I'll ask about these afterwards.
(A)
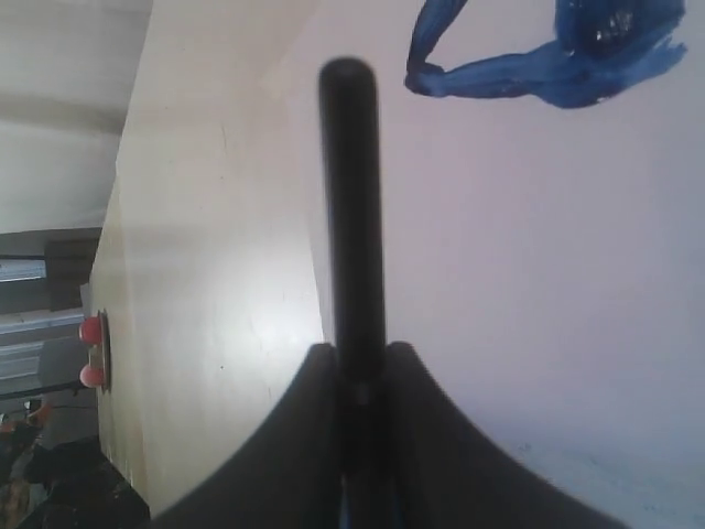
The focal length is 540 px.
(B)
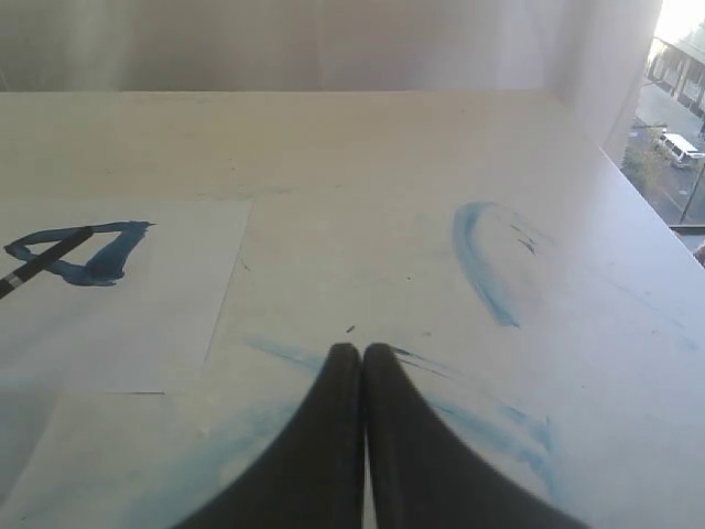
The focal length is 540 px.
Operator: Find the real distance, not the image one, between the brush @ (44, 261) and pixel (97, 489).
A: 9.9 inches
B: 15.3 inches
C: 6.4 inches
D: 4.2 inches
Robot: C
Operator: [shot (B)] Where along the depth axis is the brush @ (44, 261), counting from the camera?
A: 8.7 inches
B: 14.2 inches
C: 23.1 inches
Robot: B
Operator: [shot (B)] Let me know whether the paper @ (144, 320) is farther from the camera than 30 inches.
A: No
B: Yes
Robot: A
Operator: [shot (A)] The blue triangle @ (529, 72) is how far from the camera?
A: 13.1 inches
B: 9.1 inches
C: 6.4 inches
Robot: C
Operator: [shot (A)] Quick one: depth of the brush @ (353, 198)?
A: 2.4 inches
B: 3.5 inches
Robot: B
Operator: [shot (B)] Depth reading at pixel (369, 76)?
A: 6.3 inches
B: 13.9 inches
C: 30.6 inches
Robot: C
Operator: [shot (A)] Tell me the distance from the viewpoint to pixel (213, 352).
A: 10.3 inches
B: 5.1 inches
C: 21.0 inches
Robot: C
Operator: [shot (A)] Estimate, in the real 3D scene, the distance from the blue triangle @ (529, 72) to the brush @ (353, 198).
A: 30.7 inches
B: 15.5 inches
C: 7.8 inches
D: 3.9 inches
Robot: D
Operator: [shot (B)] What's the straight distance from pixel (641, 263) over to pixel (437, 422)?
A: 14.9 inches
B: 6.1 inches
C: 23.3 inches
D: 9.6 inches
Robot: A
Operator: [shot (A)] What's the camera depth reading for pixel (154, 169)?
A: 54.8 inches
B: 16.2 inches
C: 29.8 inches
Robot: C
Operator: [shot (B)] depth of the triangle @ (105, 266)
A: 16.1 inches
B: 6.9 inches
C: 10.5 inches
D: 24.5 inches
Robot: A
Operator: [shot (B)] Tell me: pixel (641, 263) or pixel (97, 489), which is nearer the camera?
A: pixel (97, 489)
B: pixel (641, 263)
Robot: A
